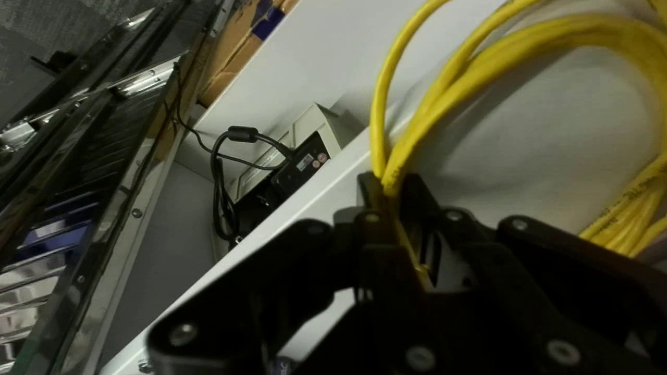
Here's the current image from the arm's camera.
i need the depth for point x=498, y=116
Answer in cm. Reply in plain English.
Measured from the camera, point x=498, y=116 is 16.6 cm away.
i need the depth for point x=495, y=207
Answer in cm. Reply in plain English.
Measured from the camera, point x=495, y=207 is 19.5 cm away.
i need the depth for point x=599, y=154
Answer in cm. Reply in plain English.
Measured from the camera, point x=599, y=154 is 18.1 cm away.
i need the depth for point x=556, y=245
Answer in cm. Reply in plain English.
Measured from the camera, point x=556, y=245 is 10.7 cm away.
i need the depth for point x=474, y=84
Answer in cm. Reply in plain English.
Measured from the camera, point x=474, y=84 is 14.1 cm away.
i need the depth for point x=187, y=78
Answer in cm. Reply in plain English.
Measured from the camera, point x=187, y=78 is 64.3 cm away.
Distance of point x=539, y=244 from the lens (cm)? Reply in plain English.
In this image, the depth of point x=539, y=244 is roughly 10.9 cm.
